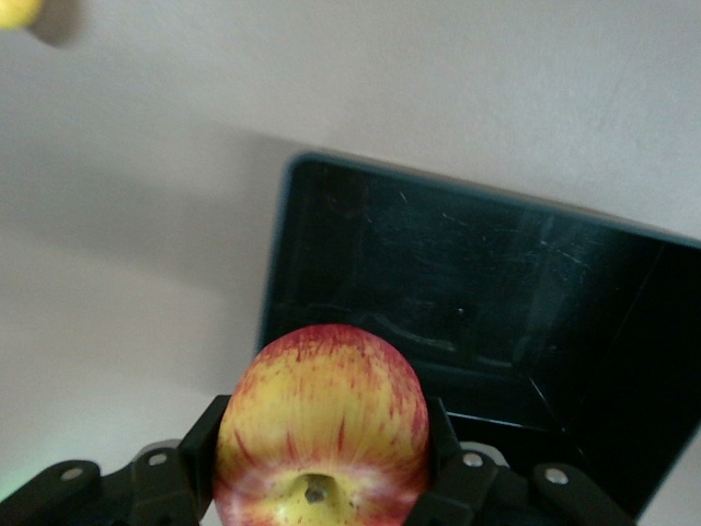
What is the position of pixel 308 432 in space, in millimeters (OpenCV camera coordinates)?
(-12, 44, 113)

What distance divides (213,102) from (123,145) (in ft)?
0.26

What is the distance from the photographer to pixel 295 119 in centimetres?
31.3

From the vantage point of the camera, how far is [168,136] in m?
0.32

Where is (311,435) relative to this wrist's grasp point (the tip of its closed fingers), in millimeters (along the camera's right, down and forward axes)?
(-1, -18, -52)

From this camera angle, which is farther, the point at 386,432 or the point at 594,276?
the point at 594,276

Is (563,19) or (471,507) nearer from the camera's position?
(471,507)

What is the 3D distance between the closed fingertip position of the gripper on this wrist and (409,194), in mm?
214

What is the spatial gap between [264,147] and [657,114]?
0.29 m

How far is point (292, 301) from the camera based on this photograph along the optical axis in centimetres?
36.7

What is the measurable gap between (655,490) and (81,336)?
492 mm

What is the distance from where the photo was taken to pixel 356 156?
322 millimetres

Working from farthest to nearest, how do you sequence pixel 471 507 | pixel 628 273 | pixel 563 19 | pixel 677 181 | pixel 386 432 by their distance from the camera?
pixel 628 273 → pixel 677 181 → pixel 563 19 → pixel 386 432 → pixel 471 507

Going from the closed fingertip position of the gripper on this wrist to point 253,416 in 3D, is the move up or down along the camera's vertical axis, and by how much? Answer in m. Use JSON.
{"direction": "up", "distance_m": 0.021}

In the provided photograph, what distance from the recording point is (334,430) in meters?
0.11

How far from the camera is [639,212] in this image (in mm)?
340

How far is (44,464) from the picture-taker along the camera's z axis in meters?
0.43

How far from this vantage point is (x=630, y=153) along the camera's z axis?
0.32m

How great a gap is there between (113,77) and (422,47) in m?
0.22

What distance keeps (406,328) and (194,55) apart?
0.888 feet

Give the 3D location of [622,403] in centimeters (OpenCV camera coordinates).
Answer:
(23.2, 11.7, 36.3)

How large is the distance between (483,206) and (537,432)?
9.40 inches

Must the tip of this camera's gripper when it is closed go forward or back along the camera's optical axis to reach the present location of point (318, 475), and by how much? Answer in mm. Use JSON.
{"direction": "back", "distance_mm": 42}

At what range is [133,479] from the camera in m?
0.11

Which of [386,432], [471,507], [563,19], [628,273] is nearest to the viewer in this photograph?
[471,507]

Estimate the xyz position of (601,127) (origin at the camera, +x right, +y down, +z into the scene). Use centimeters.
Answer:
(18.6, -10.5, 31.6)
